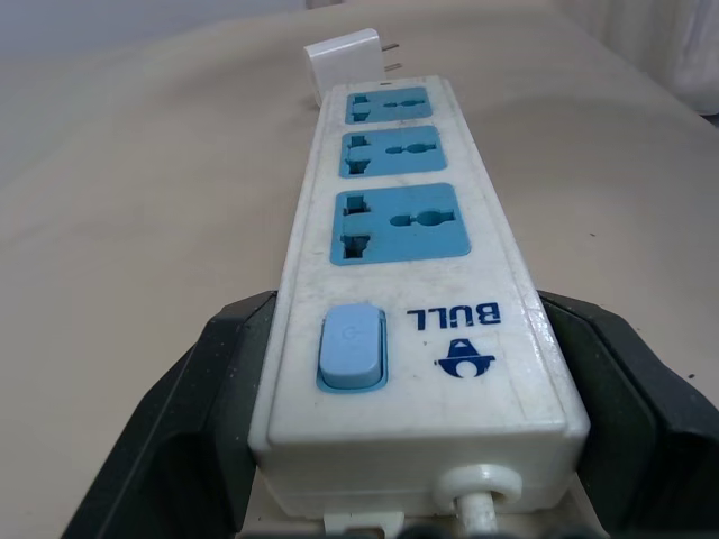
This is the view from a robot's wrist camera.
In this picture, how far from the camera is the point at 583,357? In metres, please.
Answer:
0.07 metres.
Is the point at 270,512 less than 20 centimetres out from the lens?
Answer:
yes
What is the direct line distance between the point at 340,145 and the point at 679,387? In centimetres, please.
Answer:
Roughly 12 centimetres in a straight line.
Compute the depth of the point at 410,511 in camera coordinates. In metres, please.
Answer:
The camera is 0.08 metres from the point at 410,511.
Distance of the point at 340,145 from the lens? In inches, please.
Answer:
Depth: 6 inches.
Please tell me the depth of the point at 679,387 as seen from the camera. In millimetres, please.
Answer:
About 61 millimetres from the camera.
